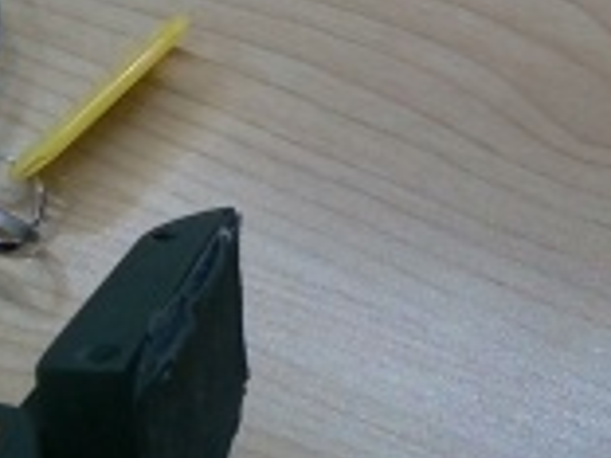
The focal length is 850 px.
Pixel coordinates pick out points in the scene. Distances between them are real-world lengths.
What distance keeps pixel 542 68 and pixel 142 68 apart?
3.13 inches

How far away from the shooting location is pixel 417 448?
135 mm

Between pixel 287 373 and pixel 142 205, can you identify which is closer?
pixel 287 373

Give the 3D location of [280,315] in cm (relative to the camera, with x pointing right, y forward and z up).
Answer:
(-0.4, 15.1, -1.5)

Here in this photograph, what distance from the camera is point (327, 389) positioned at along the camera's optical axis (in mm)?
142

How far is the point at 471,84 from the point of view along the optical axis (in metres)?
0.170

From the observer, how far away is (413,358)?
5.61 inches

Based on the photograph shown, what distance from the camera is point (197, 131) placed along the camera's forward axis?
0.176 meters

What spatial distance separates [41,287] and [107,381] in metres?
0.098

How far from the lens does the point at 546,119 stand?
0.535 ft

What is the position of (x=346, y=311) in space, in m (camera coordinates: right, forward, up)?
(0.008, 0.149, -0.014)

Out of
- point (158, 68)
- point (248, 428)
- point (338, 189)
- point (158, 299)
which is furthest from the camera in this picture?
point (158, 68)

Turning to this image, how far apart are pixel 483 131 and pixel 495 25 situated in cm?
2.8

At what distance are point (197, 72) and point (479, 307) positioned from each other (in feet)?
0.266

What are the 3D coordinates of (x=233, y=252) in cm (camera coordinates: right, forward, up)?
(-0.8, 9.6, -0.3)

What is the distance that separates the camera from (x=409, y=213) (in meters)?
0.157

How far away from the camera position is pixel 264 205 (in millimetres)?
164

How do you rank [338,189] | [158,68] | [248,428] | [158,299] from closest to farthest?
[158,299] < [248,428] < [338,189] < [158,68]

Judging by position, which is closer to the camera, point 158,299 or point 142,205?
point 158,299

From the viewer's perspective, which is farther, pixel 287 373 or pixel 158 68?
pixel 158 68

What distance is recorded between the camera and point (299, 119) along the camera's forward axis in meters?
0.174

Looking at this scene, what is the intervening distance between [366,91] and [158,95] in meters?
0.044

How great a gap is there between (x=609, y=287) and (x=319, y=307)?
0.166ft
